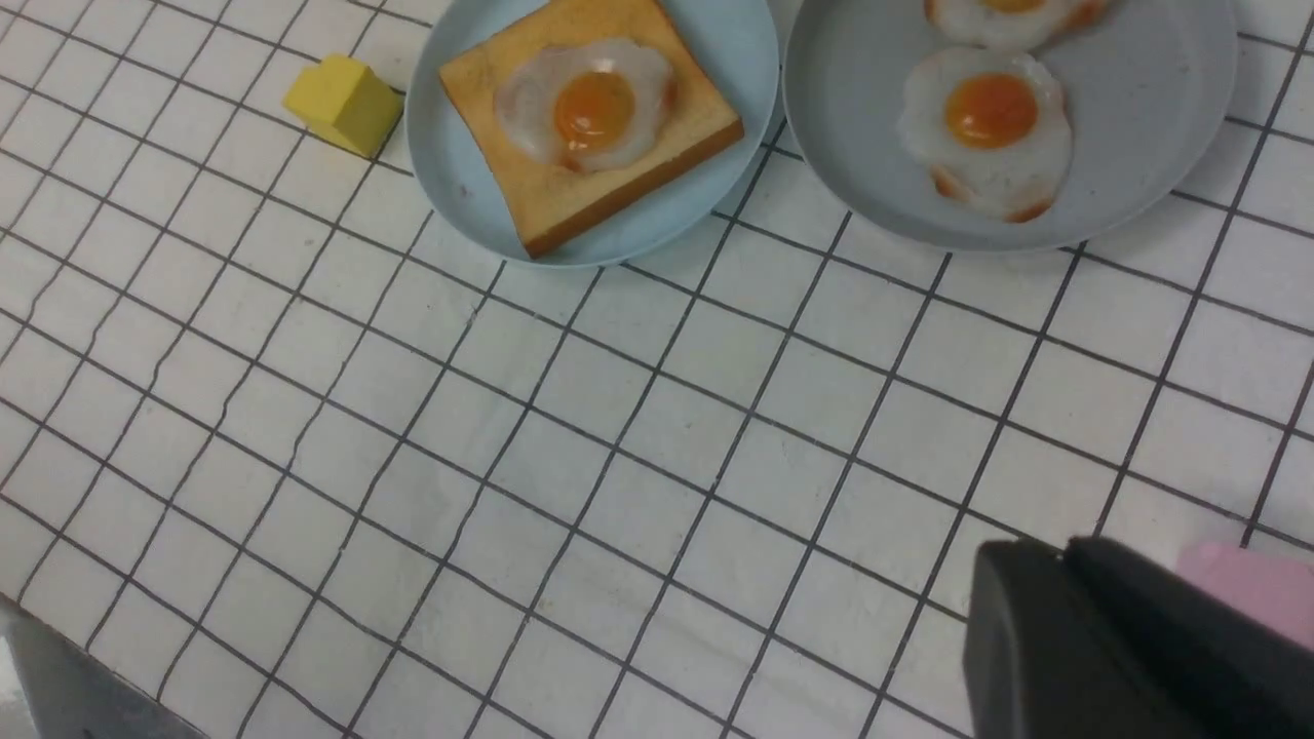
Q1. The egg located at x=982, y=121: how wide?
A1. roughly 7.4 cm

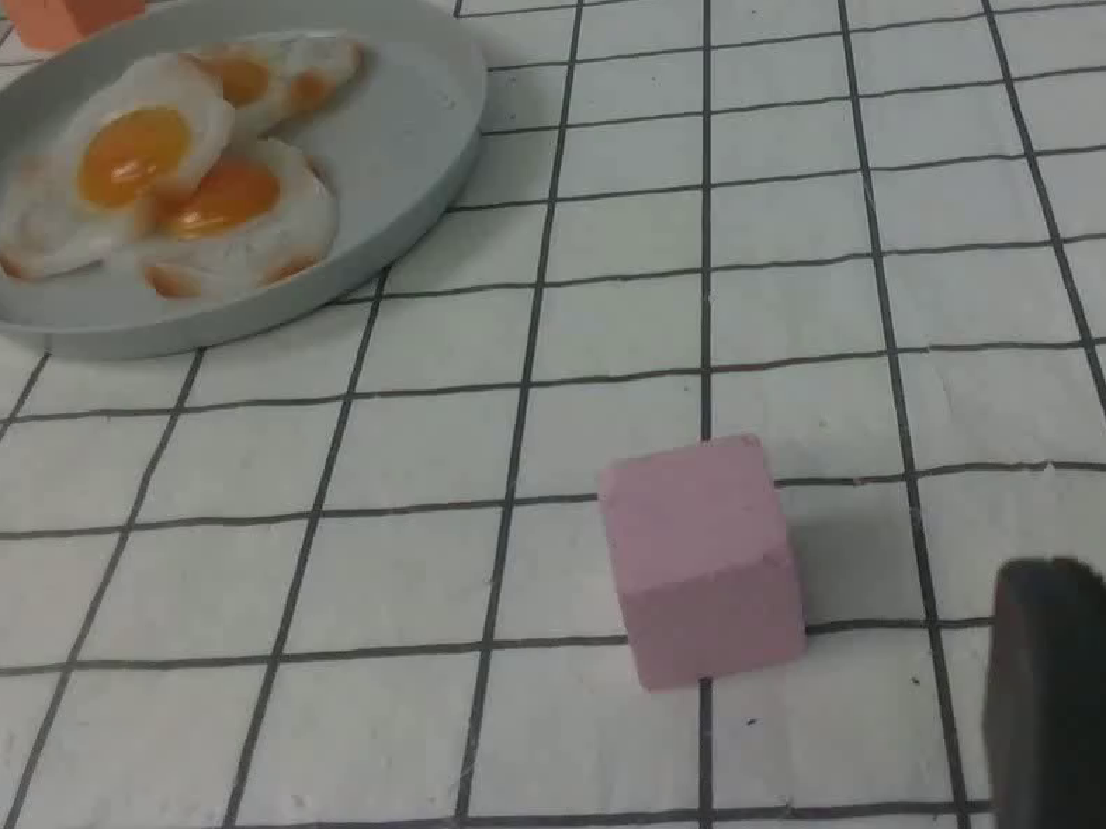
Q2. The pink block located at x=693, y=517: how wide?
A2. roughly 3.3 cm

